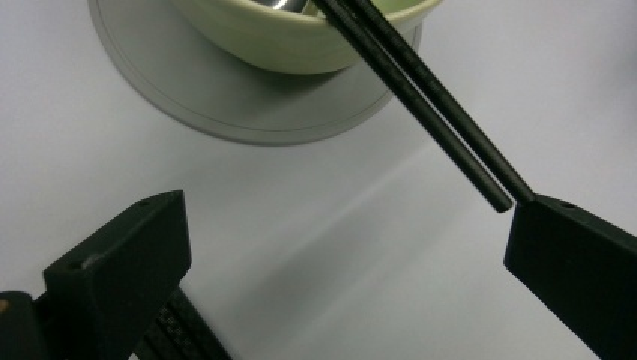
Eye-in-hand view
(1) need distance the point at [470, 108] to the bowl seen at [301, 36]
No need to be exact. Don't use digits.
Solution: Twelve centimetres
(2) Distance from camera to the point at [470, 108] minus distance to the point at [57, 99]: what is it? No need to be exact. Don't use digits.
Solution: Four centimetres
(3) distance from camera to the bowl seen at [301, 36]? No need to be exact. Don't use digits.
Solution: Nine centimetres
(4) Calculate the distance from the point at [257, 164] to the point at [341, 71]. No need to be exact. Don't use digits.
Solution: Six centimetres
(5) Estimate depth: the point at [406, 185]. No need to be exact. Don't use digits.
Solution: Sixteen centimetres
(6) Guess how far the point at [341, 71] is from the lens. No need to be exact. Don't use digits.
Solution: Sixteen centimetres
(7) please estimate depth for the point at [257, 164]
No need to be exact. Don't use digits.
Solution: Fourteen centimetres
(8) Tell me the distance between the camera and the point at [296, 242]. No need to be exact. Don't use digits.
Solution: Fourteen centimetres
